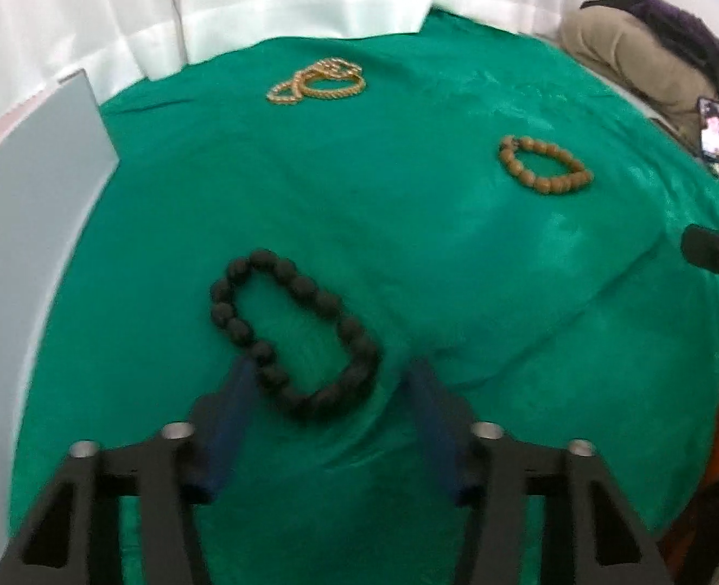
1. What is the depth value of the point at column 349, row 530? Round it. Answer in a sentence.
The point at column 349, row 530 lies at roughly 9 cm from the camera.
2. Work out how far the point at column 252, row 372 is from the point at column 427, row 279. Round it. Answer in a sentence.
Between the point at column 252, row 372 and the point at column 427, row 279, the distance is 8 cm.
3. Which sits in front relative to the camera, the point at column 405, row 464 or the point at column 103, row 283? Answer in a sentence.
Between the point at column 405, row 464 and the point at column 103, row 283, the lens is nearest to the point at column 405, row 464.
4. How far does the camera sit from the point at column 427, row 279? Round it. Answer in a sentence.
From the lens, the point at column 427, row 279 is about 15 cm away.
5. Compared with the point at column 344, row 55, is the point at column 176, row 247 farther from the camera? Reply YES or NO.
NO
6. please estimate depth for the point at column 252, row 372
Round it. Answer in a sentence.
From where the picture was taken, the point at column 252, row 372 is about 11 cm away.
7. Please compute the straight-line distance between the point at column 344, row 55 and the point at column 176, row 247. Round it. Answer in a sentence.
The direct distance between the point at column 344, row 55 and the point at column 176, row 247 works out to 30 cm.
